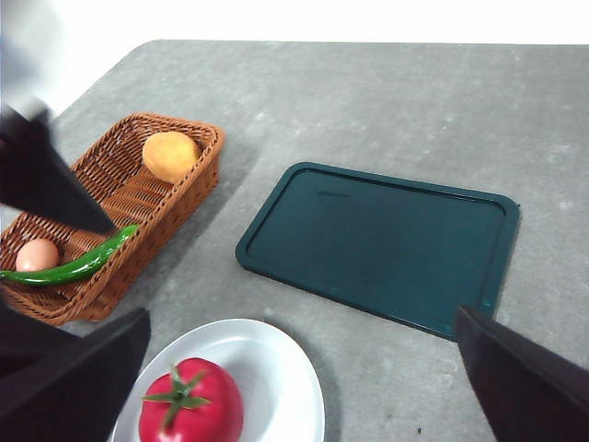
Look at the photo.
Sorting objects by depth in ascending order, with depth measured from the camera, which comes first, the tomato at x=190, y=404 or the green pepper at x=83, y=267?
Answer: the tomato
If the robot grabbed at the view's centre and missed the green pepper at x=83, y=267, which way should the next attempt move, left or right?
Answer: left
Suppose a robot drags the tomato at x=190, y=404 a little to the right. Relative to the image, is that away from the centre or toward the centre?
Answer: toward the centre
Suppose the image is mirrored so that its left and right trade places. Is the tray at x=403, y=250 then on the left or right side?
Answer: left
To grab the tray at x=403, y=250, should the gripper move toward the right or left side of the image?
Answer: right
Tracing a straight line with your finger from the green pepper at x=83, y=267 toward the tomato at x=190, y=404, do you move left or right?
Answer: right
